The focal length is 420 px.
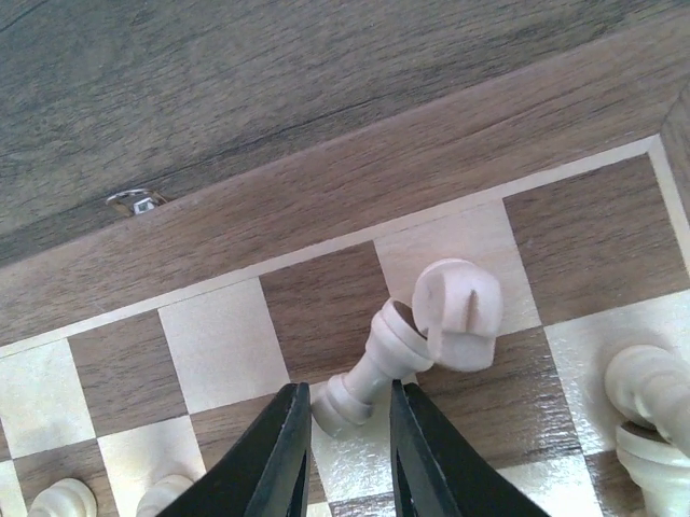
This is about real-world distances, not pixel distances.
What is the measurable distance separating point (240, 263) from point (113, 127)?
7.7 centimetres

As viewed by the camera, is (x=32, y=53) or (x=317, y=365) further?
(x=32, y=53)

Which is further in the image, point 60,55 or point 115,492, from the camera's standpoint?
point 60,55

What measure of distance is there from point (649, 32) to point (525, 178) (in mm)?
38

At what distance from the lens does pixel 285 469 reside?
0.075 meters

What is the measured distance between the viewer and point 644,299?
3.52 inches

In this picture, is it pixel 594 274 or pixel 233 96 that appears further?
pixel 233 96

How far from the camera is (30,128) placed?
14.8 cm

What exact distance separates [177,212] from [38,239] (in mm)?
77

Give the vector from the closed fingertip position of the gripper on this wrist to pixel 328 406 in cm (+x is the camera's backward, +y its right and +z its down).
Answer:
(-0.5, -0.5, 0.1)

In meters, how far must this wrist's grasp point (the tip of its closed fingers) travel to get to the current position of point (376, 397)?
0.007

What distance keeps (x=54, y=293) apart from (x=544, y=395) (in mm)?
132

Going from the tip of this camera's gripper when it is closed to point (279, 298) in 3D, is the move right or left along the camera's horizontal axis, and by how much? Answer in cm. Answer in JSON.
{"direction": "left", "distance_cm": 1.7}

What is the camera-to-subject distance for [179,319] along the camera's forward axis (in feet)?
0.367

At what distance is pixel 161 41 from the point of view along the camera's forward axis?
0.137 meters

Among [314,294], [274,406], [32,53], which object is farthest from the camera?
[32,53]

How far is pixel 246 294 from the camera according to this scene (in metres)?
0.108

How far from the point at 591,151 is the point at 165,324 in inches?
4.41

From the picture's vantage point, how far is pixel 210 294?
0.360ft

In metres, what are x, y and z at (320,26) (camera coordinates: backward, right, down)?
(-0.126, -0.007, -0.070)

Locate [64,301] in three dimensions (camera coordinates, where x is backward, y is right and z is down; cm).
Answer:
(-11.9, -8.0, 1.2)

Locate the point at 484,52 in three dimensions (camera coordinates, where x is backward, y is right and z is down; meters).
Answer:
(-0.117, 0.040, -0.058)

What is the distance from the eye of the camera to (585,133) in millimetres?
91

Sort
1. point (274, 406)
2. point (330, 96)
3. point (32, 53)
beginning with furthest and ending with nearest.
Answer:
point (32, 53), point (330, 96), point (274, 406)

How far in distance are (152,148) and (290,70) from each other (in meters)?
0.053

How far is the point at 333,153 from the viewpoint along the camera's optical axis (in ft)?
0.334

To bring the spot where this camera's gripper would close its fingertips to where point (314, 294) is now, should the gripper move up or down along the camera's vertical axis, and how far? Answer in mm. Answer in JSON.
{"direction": "up", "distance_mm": 25}
